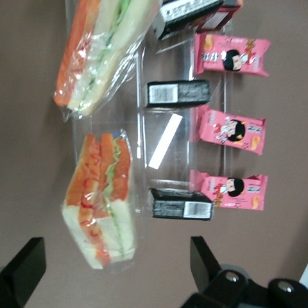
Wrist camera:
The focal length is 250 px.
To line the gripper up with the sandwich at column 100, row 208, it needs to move 15 mm to the left.
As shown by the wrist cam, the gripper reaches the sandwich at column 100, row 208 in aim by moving up.
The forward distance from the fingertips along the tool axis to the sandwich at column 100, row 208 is 24 mm.
